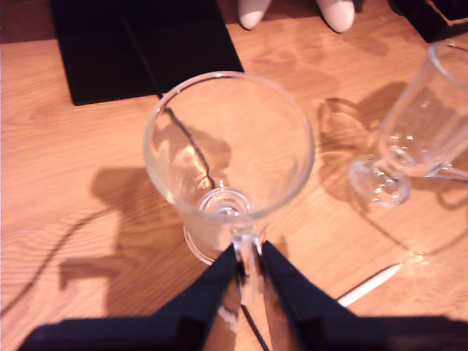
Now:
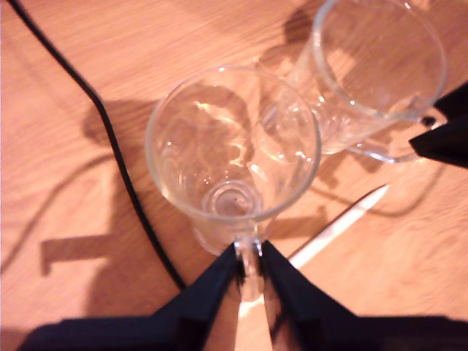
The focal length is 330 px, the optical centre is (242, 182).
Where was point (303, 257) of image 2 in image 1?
hidden
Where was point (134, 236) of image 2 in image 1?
hidden
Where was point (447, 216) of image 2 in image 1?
[444, 295]
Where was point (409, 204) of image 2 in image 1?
[416, 281]
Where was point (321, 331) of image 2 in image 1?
on the gripper
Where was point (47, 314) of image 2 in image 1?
hidden
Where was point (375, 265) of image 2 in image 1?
hidden
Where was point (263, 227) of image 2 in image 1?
hidden
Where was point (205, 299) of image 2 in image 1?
on the gripper
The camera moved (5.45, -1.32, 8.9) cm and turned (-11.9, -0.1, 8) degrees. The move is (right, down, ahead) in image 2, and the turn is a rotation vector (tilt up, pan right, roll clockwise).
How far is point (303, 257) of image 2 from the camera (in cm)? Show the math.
Match in image 1: hidden, so can't triangulate
Depth ≈ 23.0 cm
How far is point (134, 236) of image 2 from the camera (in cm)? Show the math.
Match in image 1: hidden, so can't triangulate
Depth ≈ 21.3 cm
